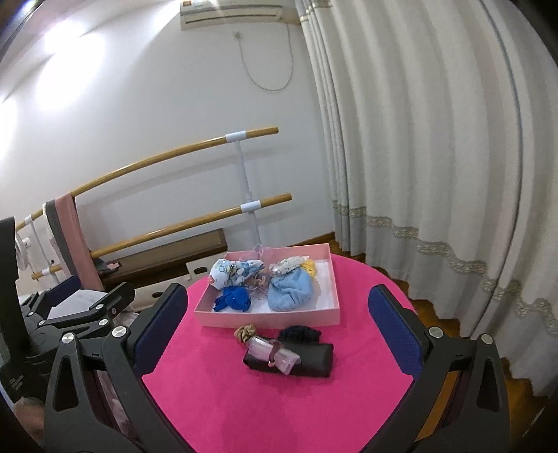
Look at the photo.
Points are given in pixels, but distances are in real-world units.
distance from the spot at pixel (390, 227) to the spot at pixel (225, 182) is roughly 127 cm
The distance between the camera and the spot at pixel (225, 182) comes out to 166 cm.
Of the spot at pixel (415, 325) and the spot at pixel (304, 173), the one sitting further away is the spot at pixel (304, 173).
The camera is separated from the spot at pixel (376, 187) by 129 cm.
From where the picture was taken, the spot at pixel (390, 227) is about 130 cm away.
